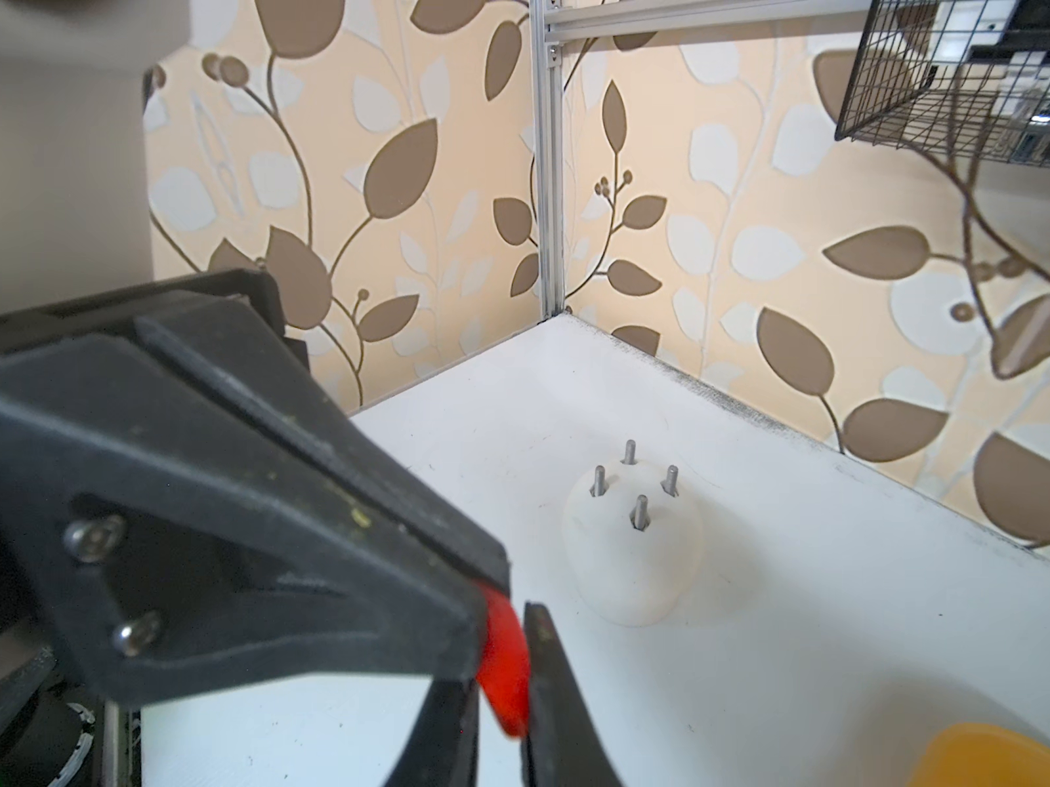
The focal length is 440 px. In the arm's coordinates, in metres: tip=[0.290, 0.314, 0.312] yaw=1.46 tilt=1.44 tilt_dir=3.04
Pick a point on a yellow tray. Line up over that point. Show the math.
Yellow tray: at (977, 755)
Going straight down, the gripper lands at: (497, 636)
Gap right in the picture ≈ 0.270 m
Gap up in the picture ≈ 0.058 m, ignoring height (the point only appears below the landing spot because of the viewpoint)
Picture right, in the arm's axes = (cos(yaw), sin(yaw)) = (cos(1.46), sin(1.46)) = (0.111, 0.994)
Picture up, in the arm's axes = (-sin(yaw), cos(yaw)) = (-0.994, 0.111)
Move = gap right * picture right + gap up * picture up = 0.270 * (0.111, 0.994) + 0.058 * (-0.994, 0.111) = (-0.028, 0.275) m
Goal = tip + move = (0.290, 0.314) + (-0.028, 0.275) = (0.262, 0.589) m
Distance to move = sqrt((-0.028)^2 + 0.275^2) = 0.276 m
Lined up before moving (within 0.02 m)? 0.276 >= 0.02, so no
